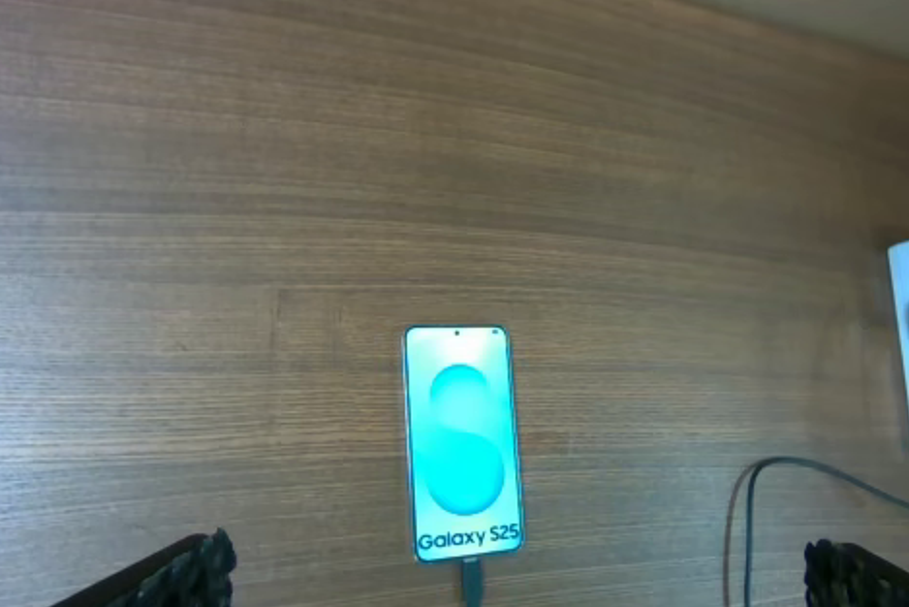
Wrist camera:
[request] The phone at (458, 355) — depth?
[reply] 40.6cm.
[request] So is the phone at (458, 355) left of the fingers, or right of them?
[reply] Left.
